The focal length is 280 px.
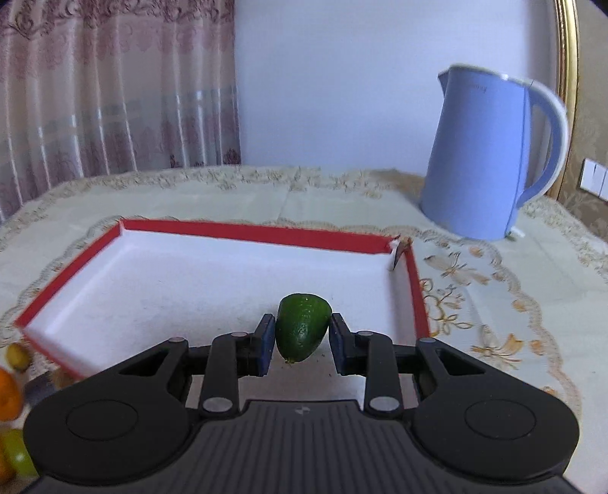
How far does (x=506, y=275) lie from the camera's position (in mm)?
263

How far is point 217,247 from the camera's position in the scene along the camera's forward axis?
27.8 cm

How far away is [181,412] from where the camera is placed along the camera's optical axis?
5.1 cm

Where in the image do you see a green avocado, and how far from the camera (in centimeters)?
(302, 327), 13.2 centimeters

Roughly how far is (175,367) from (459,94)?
0.390m

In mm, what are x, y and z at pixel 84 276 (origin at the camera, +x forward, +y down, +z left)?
(233, 24, 226)

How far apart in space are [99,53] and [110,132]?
0.300m

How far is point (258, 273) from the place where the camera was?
25.8cm

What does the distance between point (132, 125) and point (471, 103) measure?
965mm

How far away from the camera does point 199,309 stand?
0.220 m

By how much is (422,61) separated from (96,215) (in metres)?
0.972

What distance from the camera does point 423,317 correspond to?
6.83 inches

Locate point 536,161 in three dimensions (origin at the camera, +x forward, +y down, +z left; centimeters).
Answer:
(60.7, -27.7, -71.3)

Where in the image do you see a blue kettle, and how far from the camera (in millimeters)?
[494, 156], 279 millimeters

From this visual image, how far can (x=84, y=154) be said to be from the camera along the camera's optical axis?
2.241 ft

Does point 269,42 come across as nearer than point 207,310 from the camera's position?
No

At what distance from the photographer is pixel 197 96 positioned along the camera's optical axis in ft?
3.244

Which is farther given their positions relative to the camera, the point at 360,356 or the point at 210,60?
the point at 210,60
